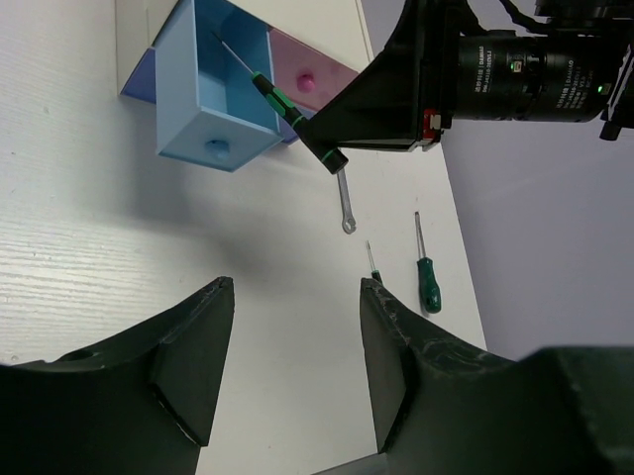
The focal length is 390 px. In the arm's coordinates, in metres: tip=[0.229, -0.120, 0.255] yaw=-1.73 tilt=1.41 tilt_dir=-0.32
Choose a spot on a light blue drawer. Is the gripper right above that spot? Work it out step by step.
Light blue drawer: pixel (216, 123)
Spot straight below the gripper: (91, 358)
Gap right in the image ≈ 0.005 m
Gap up in the image ≈ 0.148 m
Image right, in the arm's axes = (cos(yaw), sin(yaw)) = (cos(-1.73), sin(-1.73)) = (-0.159, -0.987)
Image up, in the arm's axes = (-sin(yaw), cos(yaw)) = (0.987, -0.159)
Move = gap right × image right + gap up × image up = 0.005 × (-0.159, -0.987) + 0.148 × (0.987, -0.159) = (0.145, -0.028) m
Goal = tip + move = (0.229, -0.120) + (0.145, -0.028) = (0.374, -0.148) m
Length of the move = √(0.145² + (-0.028)²) = 0.148 m
Lined up (within 0.02 m)? 0.148 ≥ 0.02, so no
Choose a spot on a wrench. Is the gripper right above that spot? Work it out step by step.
Wrench: pixel (349, 223)
Spot straight below the gripper: (91, 358)
Gap right in the image ≈ 0.305 m
Gap up in the image ≈ 0.231 m
Image right, in the arm's axes = (cos(yaw), sin(yaw)) = (cos(-1.73), sin(-1.73)) = (-0.159, -0.987)
Image up, in the arm's axes = (-sin(yaw), cos(yaw)) = (0.987, -0.159)
Move = gap right × image right + gap up × image up = 0.305 × (-0.159, -0.987) + 0.231 × (0.987, -0.159) = (0.180, -0.338) m
Goal = tip + move = (0.229, -0.120) + (0.180, -0.338) = (0.409, -0.458) m
Length of the move = √(0.180² + (-0.338)²) = 0.383 m
Lined up (within 0.02 m)? 0.383 ≥ 0.02, so no
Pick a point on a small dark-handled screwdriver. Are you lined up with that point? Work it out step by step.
Small dark-handled screwdriver: pixel (329, 155)
Spot straight below the gripper: (91, 358)
Gap right in the image ≈ 0.077 m
Gap up in the image ≈ 0.134 m
Image right, in the arm's axes = (cos(yaw), sin(yaw)) = (cos(-1.73), sin(-1.73)) = (-0.159, -0.987)
Image up, in the arm's axes = (-sin(yaw), cos(yaw)) = (0.987, -0.159)
Move = gap right × image right + gap up × image up = 0.077 × (-0.159, -0.987) + 0.134 × (0.987, -0.159) = (0.120, -0.097) m
Goal = tip + move = (0.229, -0.120) + (0.120, -0.097) = (0.349, -0.217) m
Length of the move = √(0.120² + (-0.097)²) = 0.154 m
Lined up (within 0.02 m)? 0.154 ≥ 0.02, so no
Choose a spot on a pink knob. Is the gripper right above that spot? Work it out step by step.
Pink knob: pixel (307, 79)
Spot straight below the gripper: (91, 358)
Gap right in the image ≈ 0.103 m
Gap up in the image ≈ 0.277 m
Image right, in the arm's axes = (cos(yaw), sin(yaw)) = (cos(-1.73), sin(-1.73)) = (-0.159, -0.987)
Image up, in the arm's axes = (-sin(yaw), cos(yaw)) = (0.987, -0.159)
Move = gap right × image right + gap up × image up = 0.103 × (-0.159, -0.987) + 0.277 × (0.987, -0.159) = (0.257, -0.146) m
Goal = tip + move = (0.229, -0.120) + (0.257, -0.146) = (0.486, -0.266) m
Length of the move = √(0.257² + (-0.146)²) = 0.296 m
Lined up (within 0.02 m)? 0.296 ≥ 0.02, so no
